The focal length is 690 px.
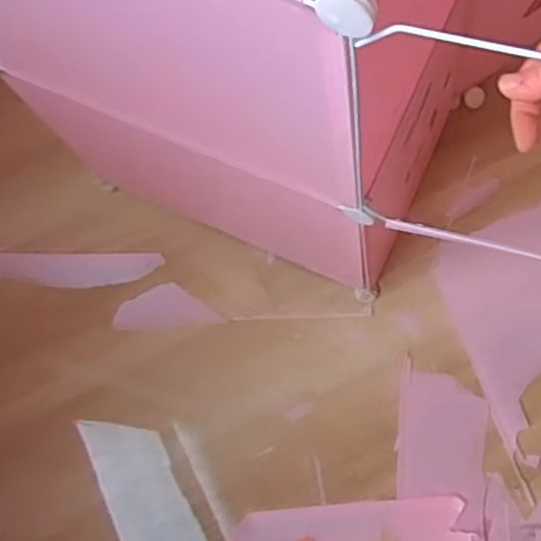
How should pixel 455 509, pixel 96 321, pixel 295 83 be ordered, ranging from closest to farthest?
pixel 295 83
pixel 455 509
pixel 96 321

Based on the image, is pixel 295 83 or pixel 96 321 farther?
pixel 96 321

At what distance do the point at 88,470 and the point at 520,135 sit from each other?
913 mm

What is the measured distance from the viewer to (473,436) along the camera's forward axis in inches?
39.16

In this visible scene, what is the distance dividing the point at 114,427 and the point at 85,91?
545mm

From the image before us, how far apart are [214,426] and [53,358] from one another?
280 millimetres

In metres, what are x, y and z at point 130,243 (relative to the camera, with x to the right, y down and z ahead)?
(-0.217, -0.045, 1.178)

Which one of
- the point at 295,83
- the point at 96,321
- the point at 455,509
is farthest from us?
the point at 96,321

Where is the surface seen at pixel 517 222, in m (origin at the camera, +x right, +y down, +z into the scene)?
(0.406, -0.079, 1.076)

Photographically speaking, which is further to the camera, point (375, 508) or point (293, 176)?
point (375, 508)

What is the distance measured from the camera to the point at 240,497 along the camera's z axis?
3.393 ft

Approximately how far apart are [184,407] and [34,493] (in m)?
0.245

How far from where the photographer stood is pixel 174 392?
3.629 ft

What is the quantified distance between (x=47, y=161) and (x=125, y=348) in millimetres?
370

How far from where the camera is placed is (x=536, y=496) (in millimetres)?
962

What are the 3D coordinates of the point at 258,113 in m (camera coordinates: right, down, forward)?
(-0.008, -0.158, 0.702)

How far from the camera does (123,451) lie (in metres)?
1.113

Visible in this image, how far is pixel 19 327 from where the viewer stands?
1.173 metres

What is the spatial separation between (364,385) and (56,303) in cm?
50.4

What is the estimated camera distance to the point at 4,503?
1107 mm

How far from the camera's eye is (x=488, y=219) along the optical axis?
109.5cm

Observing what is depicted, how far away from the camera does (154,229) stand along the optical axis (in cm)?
117.8

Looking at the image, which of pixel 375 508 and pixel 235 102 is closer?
pixel 235 102
